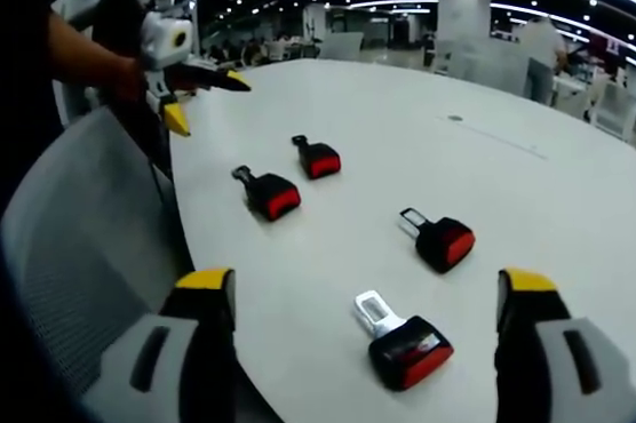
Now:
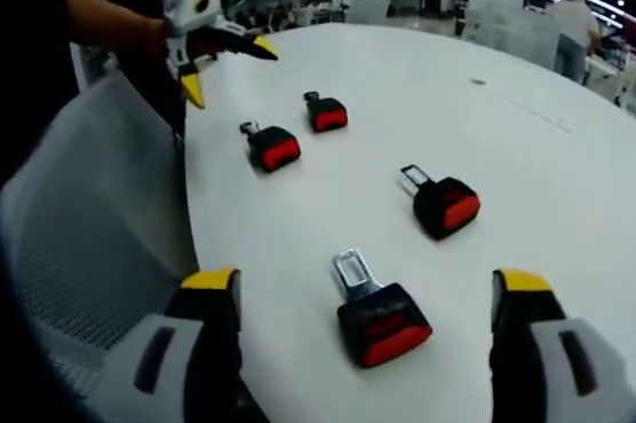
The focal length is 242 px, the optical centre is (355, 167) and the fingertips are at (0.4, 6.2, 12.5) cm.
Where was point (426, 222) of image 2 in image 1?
[429, 259]
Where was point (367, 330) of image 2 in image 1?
[401, 358]
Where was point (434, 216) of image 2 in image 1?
[437, 254]
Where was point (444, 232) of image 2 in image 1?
[447, 267]
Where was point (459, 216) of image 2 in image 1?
[459, 251]
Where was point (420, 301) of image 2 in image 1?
[439, 327]
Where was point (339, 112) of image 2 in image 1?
[332, 158]
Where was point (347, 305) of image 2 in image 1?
[377, 340]
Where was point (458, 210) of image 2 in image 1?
[458, 247]
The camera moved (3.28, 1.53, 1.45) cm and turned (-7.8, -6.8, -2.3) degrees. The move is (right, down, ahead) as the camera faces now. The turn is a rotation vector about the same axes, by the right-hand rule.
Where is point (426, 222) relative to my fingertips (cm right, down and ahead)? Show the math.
Match in image 1: (429, 259)
Lens distortion: too large to triangulate
Depth by eye ≈ 19.9 cm
Right of the camera ≈ 6.0 cm
Down from the camera ≈ 4.7 cm
From the fingertips = (right, down, depth) - fingertips = (6.0, 4.7, 19.9) - (0.4, 6.2, 12.5) = (5.6, -1.5, 7.4) cm
Would closing now pinch that exact spot? no
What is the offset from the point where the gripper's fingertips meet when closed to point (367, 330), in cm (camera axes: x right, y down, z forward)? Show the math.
Match in image 1: (401, 358)
Lens distortion: too large to triangulate
Depth by eye ≈ 11.6 cm
Right of the camera ≈ 0.7 cm
Down from the camera ≈ 9.4 cm
From the fingertips = (right, down, depth) - fingertips = (0.7, 9.4, 11.6) - (0.4, 6.2, 12.5) = (0.3, 3.2, -0.9) cm
Would closing now pinch that exact spot? no
